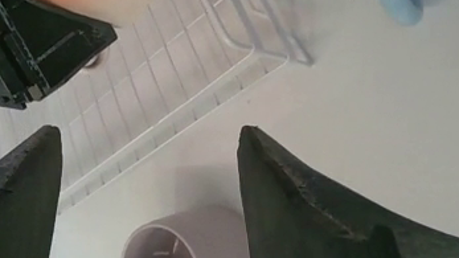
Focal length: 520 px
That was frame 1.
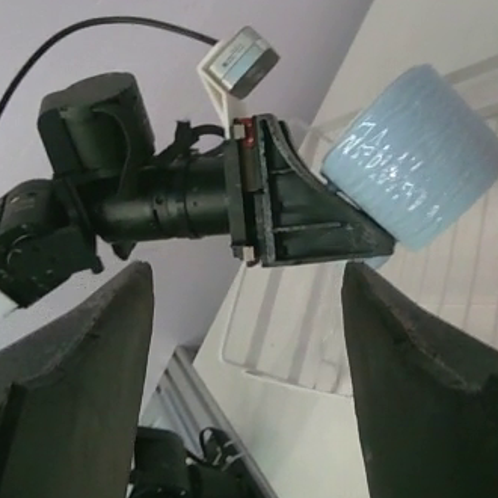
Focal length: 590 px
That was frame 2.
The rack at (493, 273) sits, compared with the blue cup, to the right in the photo.
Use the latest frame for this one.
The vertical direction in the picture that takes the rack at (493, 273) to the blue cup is up.
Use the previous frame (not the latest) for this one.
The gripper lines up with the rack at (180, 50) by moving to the right.
